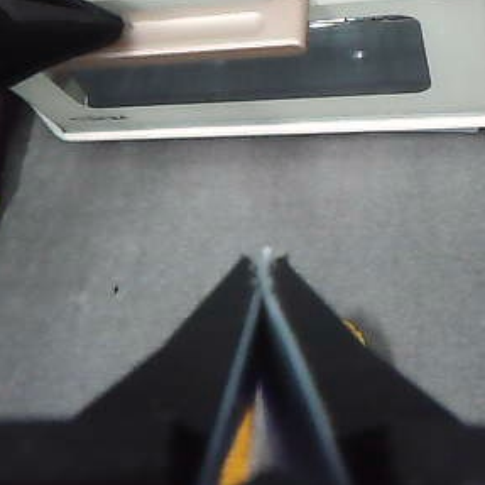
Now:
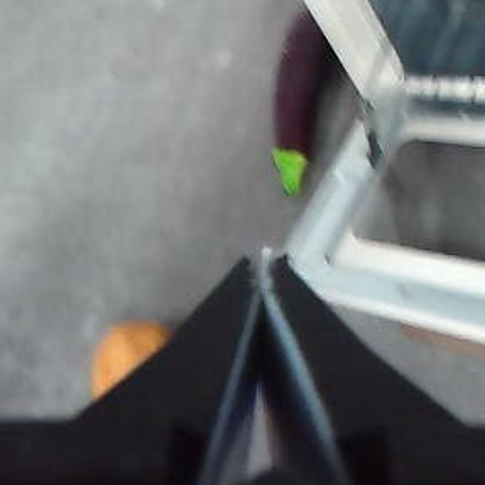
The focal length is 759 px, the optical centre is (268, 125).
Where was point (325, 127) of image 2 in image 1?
[15, 163]
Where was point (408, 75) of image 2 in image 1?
[91, 100]
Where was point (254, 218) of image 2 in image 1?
out of view
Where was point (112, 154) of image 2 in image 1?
out of view
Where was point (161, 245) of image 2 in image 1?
out of view
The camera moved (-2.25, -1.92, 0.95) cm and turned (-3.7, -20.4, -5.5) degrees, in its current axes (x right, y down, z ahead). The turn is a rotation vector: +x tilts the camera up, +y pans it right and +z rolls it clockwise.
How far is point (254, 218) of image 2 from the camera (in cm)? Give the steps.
Match in image 1: out of view, so can't triangulate
Depth ≈ 56.8 cm
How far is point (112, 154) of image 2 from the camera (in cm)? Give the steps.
Match in image 1: out of view, so can't triangulate
Depth ≈ 68.4 cm
